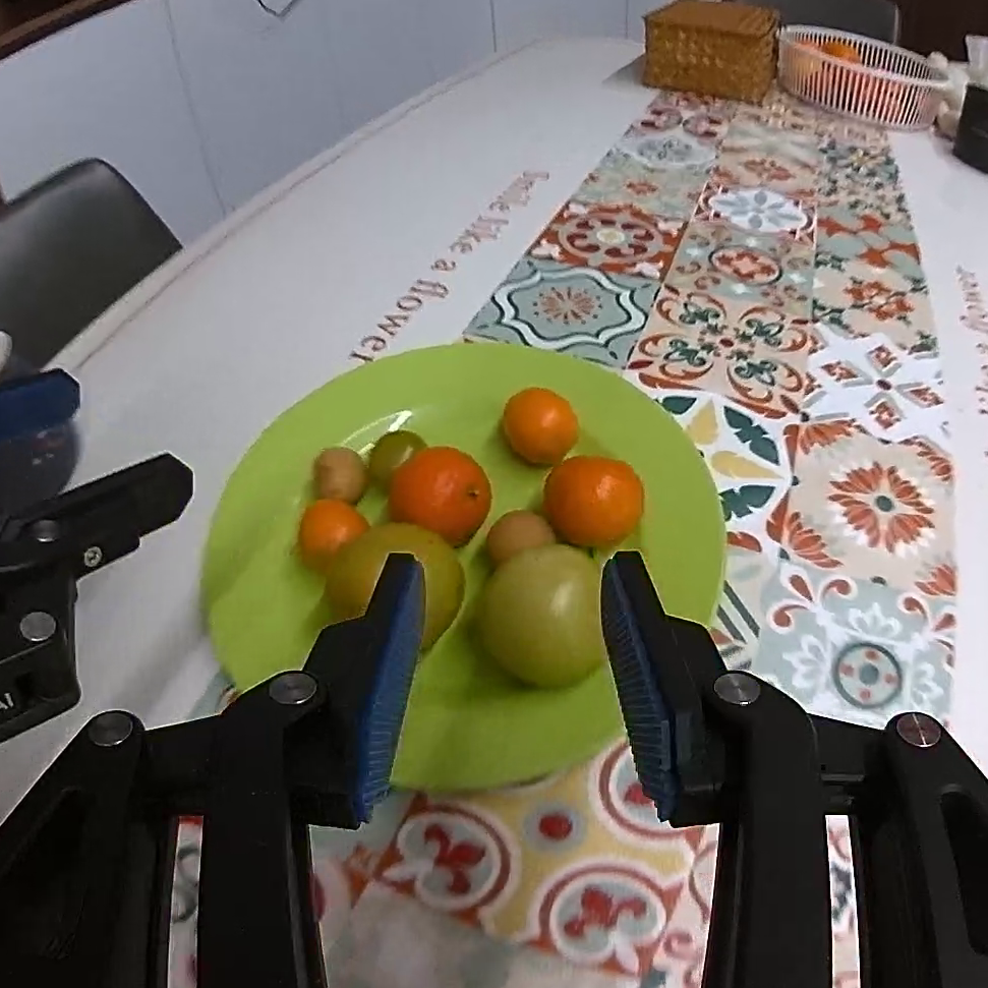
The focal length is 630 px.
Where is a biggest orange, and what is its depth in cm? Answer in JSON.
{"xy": [441, 492], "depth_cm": 24.0}
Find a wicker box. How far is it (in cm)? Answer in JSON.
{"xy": [710, 48], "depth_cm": 64.5}
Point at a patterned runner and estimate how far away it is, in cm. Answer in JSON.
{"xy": [769, 272], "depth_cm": 40.4}
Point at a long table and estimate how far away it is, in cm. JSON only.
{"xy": [260, 353], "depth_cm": 37.4}
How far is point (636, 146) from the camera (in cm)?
57.1
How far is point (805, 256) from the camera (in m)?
0.416
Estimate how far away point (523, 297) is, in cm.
39.5
